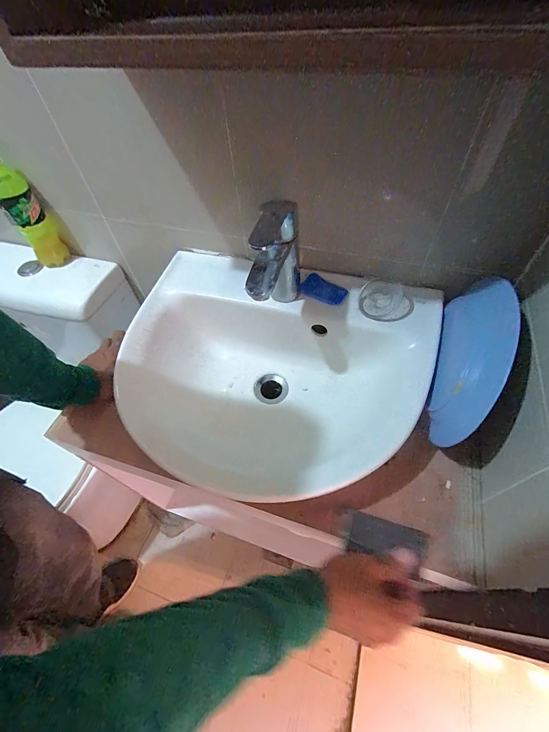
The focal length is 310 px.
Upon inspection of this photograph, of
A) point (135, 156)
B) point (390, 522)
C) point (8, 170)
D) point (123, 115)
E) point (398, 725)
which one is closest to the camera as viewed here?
point (390, 522)

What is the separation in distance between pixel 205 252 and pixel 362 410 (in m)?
0.41

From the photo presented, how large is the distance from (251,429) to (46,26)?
0.49 metres

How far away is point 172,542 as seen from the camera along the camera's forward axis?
1053 mm

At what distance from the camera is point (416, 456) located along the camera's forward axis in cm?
44.4

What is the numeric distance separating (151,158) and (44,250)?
371mm

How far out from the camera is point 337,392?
0.54 meters

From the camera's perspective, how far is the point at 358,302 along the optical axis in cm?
50.7

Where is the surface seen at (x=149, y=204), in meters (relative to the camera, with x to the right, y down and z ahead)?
(-0.231, -0.298, 0.576)

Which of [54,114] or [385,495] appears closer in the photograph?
[385,495]

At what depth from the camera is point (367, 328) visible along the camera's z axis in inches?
19.30

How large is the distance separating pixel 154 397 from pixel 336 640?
0.92 metres

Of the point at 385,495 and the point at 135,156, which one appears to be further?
the point at 135,156

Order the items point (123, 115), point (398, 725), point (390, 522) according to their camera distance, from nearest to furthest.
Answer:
point (390, 522) < point (123, 115) < point (398, 725)

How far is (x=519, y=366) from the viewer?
1.417ft

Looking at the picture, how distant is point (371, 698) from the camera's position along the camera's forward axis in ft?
2.68

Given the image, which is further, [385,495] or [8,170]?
[8,170]

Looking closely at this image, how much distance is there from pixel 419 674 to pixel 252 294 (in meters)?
1.09

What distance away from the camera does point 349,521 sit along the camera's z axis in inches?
15.63

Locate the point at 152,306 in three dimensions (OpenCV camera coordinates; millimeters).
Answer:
(-215, -105, 550)

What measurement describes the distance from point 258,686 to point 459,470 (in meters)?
0.92

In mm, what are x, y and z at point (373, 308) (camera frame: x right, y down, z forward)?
(156, -91, 493)

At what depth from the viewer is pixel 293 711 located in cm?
82.7
